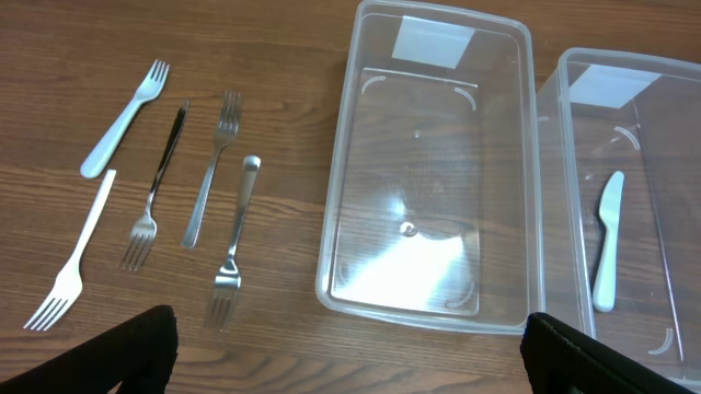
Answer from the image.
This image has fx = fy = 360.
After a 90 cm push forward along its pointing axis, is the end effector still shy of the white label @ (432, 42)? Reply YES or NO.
NO

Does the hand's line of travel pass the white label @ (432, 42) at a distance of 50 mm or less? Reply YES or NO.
NO

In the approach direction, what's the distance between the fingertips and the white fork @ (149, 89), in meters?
0.363

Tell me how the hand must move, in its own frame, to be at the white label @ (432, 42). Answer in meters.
right 0.092, up 0.054 and forward 0.374

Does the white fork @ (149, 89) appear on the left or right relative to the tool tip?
left

